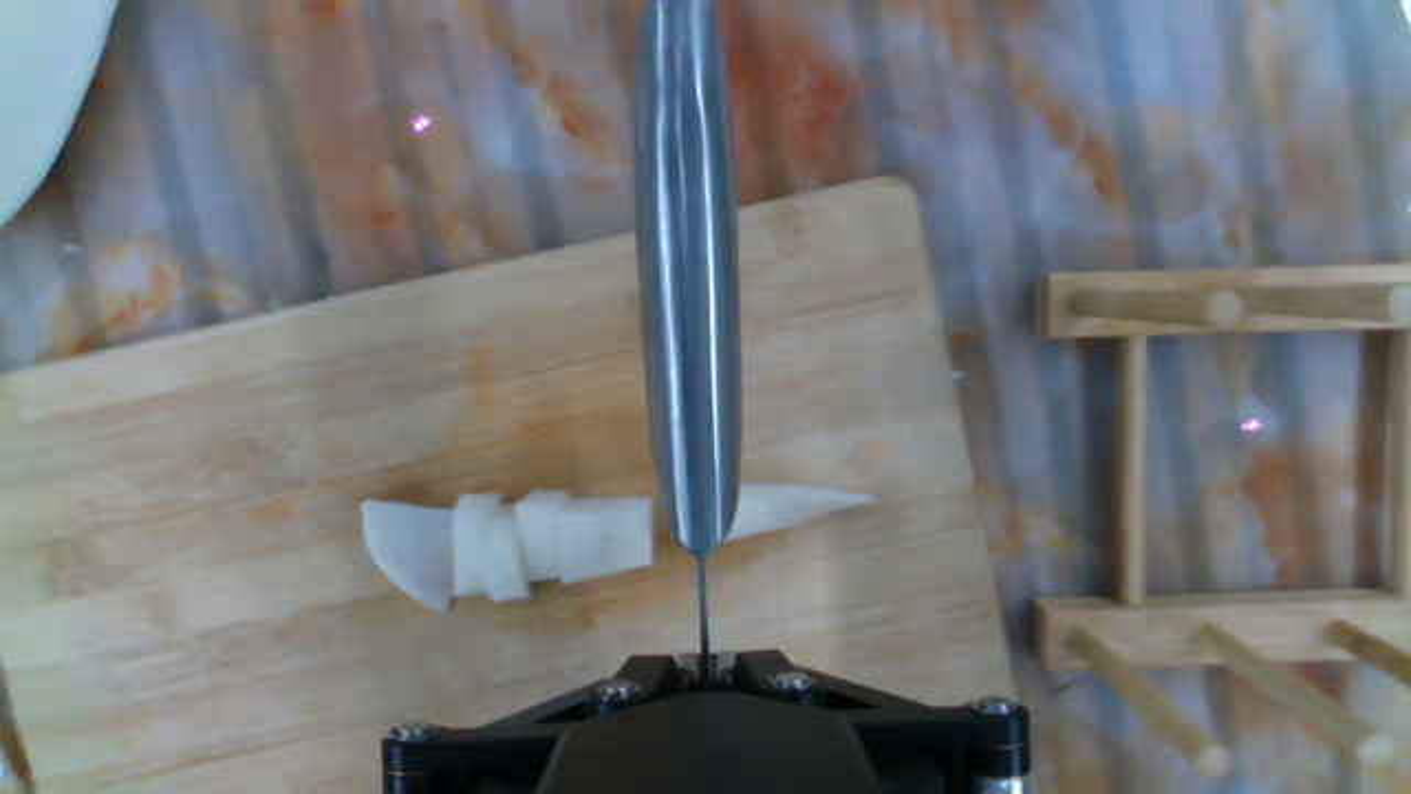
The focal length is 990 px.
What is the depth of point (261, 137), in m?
0.341
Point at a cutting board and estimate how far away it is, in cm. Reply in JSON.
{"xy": [223, 653], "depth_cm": 33.9}
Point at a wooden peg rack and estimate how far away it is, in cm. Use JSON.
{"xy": [1251, 631], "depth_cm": 34.3}
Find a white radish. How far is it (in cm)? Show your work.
Location: (404, 528)
Endpoints: (406, 506), (406, 592)
Span in the image = 592 - 506 = 86 px
True span ≈ 2.8 cm
Depth = focal length × true span / span in the image = 990 × 2.8 / 86 = 32.2 cm
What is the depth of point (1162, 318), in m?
0.272
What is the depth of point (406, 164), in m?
0.342
